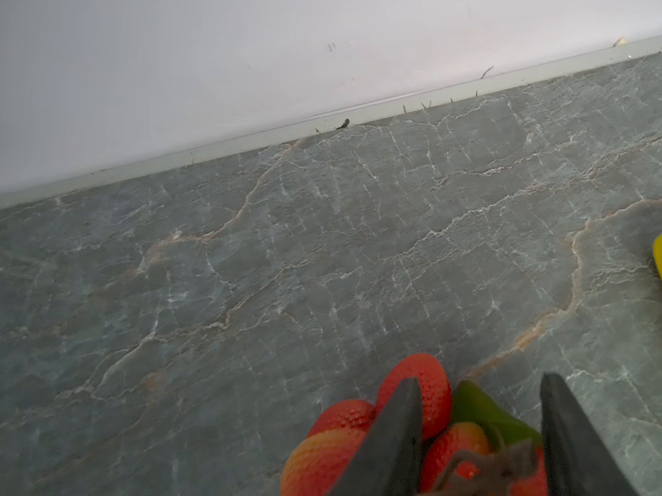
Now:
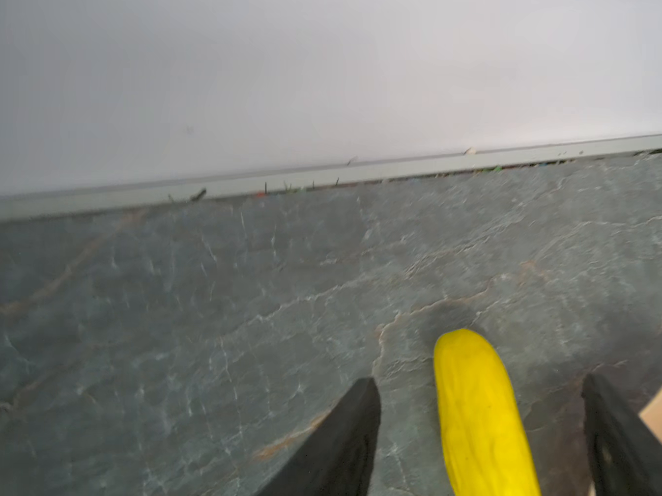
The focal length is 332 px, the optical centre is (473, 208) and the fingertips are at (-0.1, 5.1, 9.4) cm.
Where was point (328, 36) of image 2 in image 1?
out of view
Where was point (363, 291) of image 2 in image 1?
[540, 198]
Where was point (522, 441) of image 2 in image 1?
out of view
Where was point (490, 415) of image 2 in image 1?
out of view
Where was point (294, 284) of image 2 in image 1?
[461, 196]
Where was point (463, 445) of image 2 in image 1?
out of view
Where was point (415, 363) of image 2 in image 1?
[624, 273]
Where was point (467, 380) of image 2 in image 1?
out of view
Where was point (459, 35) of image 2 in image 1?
out of view
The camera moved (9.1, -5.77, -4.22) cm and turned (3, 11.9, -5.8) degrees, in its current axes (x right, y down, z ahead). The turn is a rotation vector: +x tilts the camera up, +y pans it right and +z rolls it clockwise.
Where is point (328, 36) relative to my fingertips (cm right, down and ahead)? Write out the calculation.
Same point in image 1: out of view, so can't triangulate
Estimated depth ≈ 24.9 cm
Right of the camera ≈ -10.9 cm
Down from the camera ≈ -12.1 cm
Offset = (right, down, depth) - fingertips = (-10.9, -12.1, 24.9) - (-0.1, 5.1, 9.4) = (-10.8, -17.2, 15.5) cm
Between the fingers? no
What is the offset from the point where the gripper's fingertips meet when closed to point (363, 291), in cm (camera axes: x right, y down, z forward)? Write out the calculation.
Same point in image 1: (540, 198)
Lens distortion: small
With the camera's turn undone = (540, 198) rotated by (-3, -11.9, 5.8) degrees = (470, 219)
Parallax in x = 470 - 363 = 107 px
Pixels from centre = 470 - 473 = -3 px
Depth = (focal length · move right - pixels from centre · move ahead) / parallax = (332 · 9.1 - (-3) · (-4.22)) / 107 = (3021.2 - 12.66) / 107 = 3008.54 / 107 = 28.1 cm
Right of the camera ≈ -9.3 cm
Down from the camera ≈ 6.6 cm
Offset = (right, down, depth) - fingertips = (-9.3, 6.6, 28.1) - (-0.1, 5.1, 9.4) = (-9.2, 1.5, 18.7) cm
Between the fingers? no
